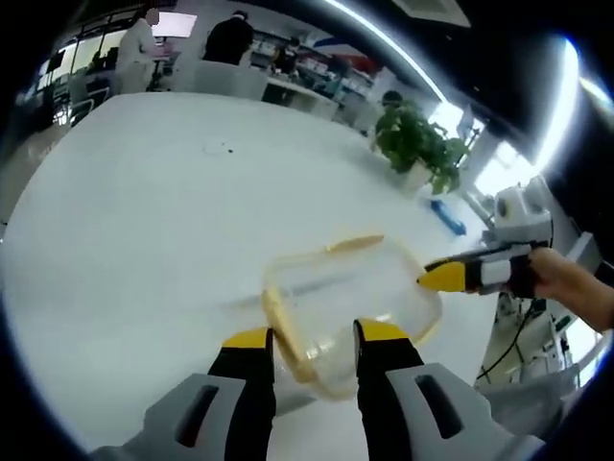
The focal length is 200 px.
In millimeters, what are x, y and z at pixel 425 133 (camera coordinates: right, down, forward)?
(352, -306, 515)

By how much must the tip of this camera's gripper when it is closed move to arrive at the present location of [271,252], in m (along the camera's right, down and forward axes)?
(-0.047, -0.027, 0.112)

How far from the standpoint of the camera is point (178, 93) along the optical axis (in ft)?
1.874

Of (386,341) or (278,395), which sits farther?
(278,395)

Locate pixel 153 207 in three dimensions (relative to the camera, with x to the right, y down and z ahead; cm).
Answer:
(-20.2, -3.0, 19.9)

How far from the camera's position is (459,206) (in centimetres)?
105.4

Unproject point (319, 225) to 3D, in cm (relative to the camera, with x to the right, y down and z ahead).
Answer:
(1.1, -1.0, 31.0)

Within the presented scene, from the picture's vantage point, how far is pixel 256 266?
213mm

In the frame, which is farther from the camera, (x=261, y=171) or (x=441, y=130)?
(x=441, y=130)

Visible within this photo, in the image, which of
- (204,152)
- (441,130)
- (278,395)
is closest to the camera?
(278,395)

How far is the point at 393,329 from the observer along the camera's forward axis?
0.092m

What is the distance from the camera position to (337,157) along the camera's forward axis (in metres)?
0.588

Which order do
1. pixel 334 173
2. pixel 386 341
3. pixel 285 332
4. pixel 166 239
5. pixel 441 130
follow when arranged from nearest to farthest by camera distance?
1. pixel 386 341
2. pixel 285 332
3. pixel 166 239
4. pixel 334 173
5. pixel 441 130

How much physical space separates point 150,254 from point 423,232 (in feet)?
1.778

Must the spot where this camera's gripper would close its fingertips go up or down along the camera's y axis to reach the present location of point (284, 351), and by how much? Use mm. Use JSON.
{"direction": "down", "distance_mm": 21}

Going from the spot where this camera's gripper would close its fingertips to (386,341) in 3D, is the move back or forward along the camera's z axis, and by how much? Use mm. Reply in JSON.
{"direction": "back", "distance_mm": 40}

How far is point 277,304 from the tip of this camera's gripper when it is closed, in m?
0.021

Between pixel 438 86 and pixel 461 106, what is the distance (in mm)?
747

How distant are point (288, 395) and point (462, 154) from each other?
0.818m

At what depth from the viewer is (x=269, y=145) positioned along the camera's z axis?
0.453 metres

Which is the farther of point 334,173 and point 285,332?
point 334,173

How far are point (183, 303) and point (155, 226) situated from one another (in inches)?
4.06

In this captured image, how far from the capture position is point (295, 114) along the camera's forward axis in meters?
0.846

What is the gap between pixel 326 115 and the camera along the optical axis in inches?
101.32

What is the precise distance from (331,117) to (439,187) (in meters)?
2.468

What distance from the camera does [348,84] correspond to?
380.5 cm

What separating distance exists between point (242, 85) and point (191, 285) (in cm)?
91.5
